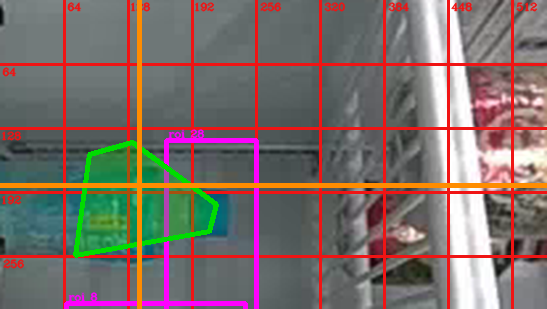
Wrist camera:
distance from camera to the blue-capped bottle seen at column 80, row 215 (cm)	33.5
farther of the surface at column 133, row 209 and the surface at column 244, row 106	surface at column 244, row 106
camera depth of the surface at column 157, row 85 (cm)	38.3
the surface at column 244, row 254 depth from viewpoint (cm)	51.9
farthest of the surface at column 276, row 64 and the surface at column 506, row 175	surface at column 276, row 64
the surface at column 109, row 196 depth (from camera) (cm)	33.6
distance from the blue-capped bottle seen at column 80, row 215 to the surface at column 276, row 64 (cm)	15.1
